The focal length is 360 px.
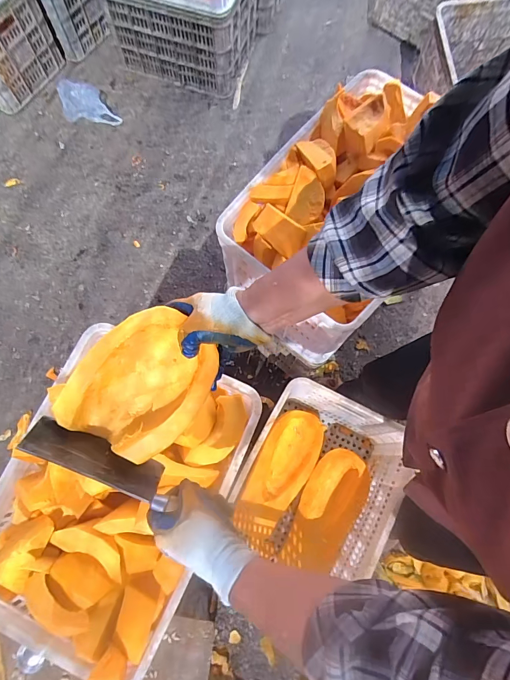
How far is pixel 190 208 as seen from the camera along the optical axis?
145.0 centimetres

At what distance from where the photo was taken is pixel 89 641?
494 mm

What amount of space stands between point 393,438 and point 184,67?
1594 mm

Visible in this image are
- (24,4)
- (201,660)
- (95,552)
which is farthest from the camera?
(24,4)

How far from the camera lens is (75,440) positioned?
43.0cm

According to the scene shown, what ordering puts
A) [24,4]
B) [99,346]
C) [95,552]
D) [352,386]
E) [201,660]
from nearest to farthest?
[99,346] < [95,552] < [201,660] < [352,386] < [24,4]

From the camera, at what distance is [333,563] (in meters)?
0.97

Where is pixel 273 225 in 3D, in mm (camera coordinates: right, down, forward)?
(33, -223, 748)

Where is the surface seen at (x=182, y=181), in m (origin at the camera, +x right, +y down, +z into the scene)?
(-0.294, -0.619, 1.481)

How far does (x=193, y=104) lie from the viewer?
1.60 meters

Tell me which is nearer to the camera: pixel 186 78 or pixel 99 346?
pixel 99 346

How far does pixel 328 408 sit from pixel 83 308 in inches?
36.46

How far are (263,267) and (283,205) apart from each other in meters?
0.15

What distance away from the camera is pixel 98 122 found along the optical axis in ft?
5.00

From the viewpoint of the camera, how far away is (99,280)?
131.2 cm

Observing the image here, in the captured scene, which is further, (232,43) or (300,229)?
(232,43)

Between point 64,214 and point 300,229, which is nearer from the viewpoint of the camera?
point 300,229

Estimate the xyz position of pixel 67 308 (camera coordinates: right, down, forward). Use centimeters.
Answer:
(-68.5, -11.1, 127.2)

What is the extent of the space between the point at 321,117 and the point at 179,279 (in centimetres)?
70.8

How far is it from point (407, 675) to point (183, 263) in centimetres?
130.3

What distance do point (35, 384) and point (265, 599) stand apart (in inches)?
46.33

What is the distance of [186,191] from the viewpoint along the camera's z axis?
4.806ft

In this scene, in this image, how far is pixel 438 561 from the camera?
24.42 inches
